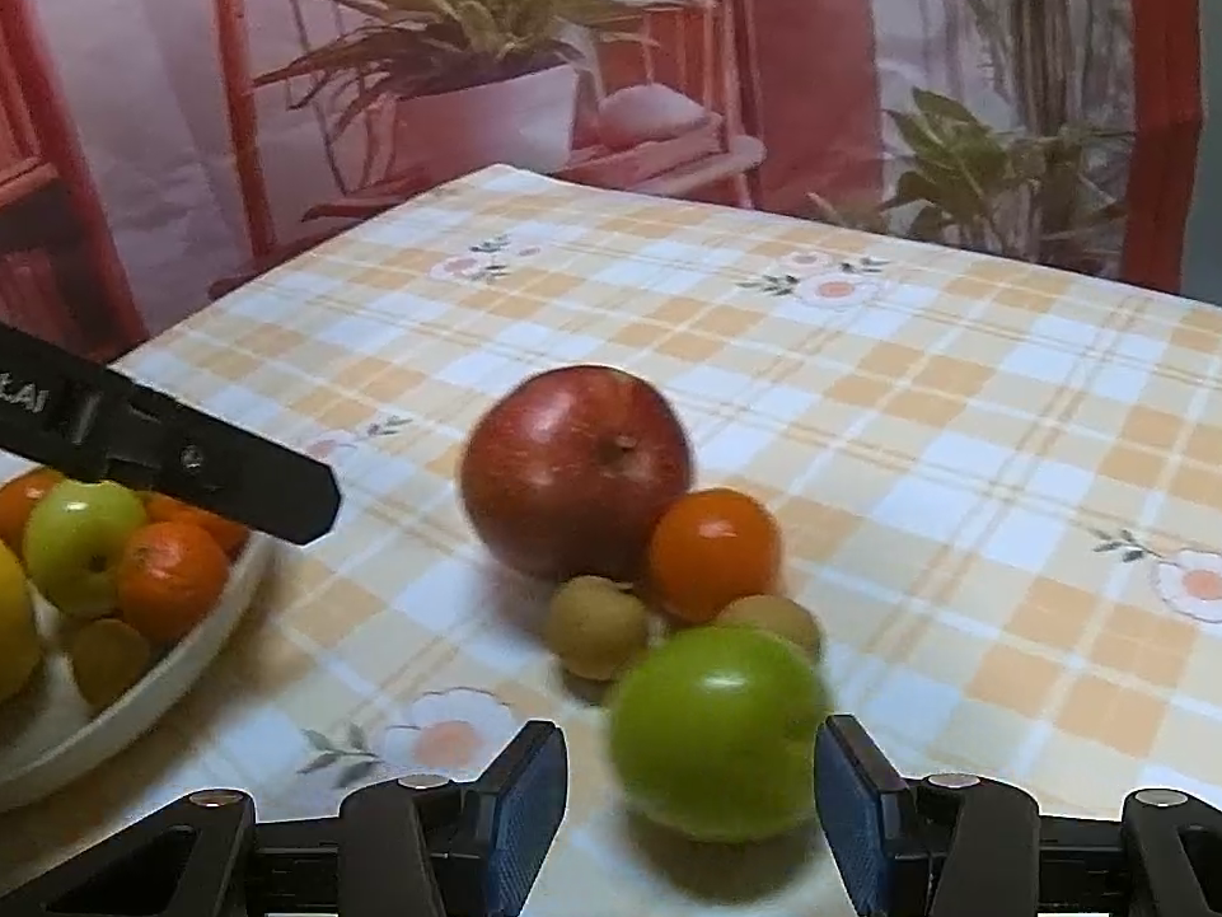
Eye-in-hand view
The estimated depth of the green apple located at column 79, row 530 from the camera is 0.260 m.
In reality, the red apple located at column 574, row 468 is 0.055 m wide.
